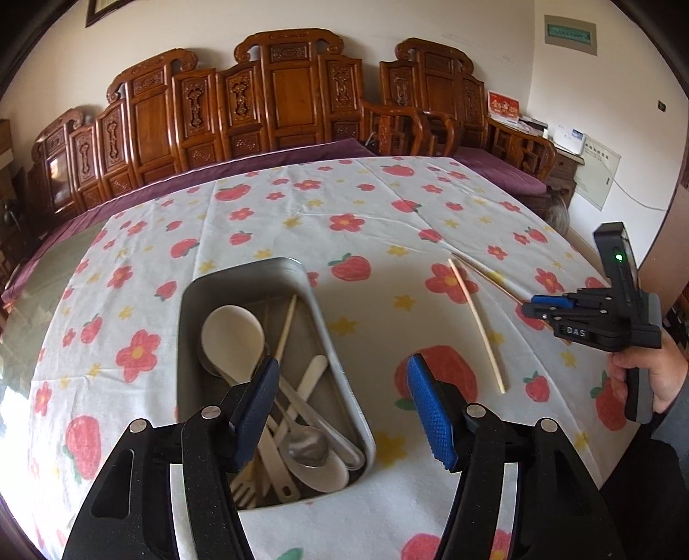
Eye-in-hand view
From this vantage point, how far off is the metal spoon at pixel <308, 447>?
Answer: 6.4 inches
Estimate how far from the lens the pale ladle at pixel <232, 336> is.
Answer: 8.4 inches
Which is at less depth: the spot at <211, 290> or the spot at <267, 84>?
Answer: the spot at <211, 290>
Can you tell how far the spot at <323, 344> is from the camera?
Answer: 9.5 inches
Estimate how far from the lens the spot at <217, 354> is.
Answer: 8.0 inches
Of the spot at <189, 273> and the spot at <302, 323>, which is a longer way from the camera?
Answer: the spot at <189, 273>
